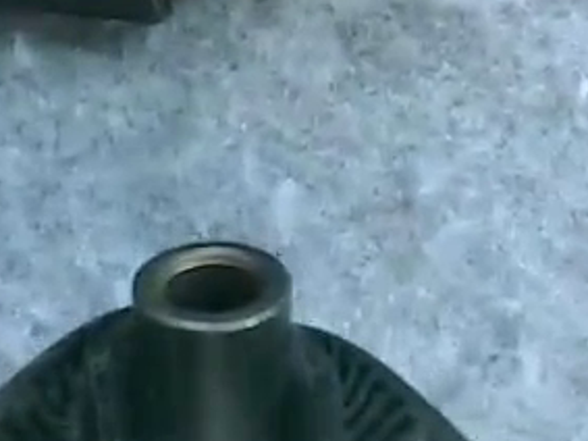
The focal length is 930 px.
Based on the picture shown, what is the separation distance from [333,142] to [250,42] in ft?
0.07

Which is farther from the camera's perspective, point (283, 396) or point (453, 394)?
point (453, 394)

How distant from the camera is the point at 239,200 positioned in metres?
0.15

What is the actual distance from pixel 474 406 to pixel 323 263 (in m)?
0.03

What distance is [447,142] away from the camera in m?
0.15

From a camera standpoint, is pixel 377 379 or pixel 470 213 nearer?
pixel 377 379

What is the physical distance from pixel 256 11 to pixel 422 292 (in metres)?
0.05

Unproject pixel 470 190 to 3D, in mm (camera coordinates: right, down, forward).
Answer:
(29, -5, 151)

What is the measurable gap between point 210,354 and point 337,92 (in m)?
0.06

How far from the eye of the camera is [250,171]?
151 mm

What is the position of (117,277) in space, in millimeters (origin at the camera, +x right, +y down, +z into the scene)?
(-28, 9, 150)

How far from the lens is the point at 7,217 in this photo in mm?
151

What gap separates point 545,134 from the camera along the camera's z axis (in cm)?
15.2

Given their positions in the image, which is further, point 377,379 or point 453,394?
point 453,394

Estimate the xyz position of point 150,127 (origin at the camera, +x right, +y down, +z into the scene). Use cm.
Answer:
(-2.3, -1.5, 15.1)

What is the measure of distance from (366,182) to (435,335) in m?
0.03

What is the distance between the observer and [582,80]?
0.15m

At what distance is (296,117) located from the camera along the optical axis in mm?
152

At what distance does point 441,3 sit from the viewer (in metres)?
0.15

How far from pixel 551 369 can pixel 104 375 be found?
0.241 ft

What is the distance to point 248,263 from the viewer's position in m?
0.11
